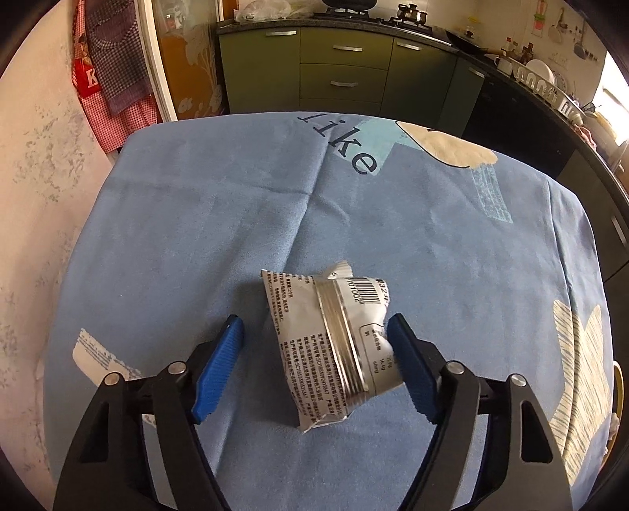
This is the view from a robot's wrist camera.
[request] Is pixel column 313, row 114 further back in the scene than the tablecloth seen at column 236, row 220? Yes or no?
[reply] Yes.
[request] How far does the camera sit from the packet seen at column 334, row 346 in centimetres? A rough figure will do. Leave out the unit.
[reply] 9
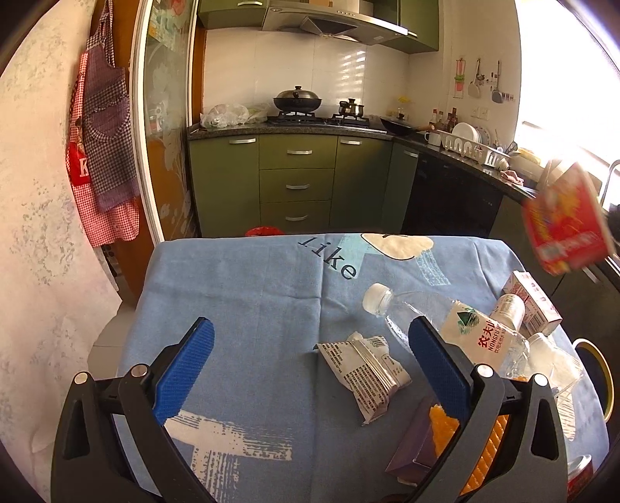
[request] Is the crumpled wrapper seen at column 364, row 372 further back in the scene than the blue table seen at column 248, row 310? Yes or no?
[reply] No.
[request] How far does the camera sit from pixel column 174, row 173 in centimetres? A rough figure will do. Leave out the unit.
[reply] 98
